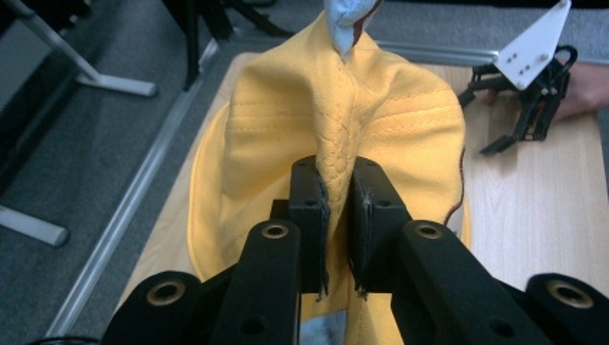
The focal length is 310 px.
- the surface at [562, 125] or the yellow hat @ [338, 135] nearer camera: The yellow hat @ [338, 135].
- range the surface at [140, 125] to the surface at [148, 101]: 138 mm.
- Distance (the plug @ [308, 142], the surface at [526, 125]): Not in frame.
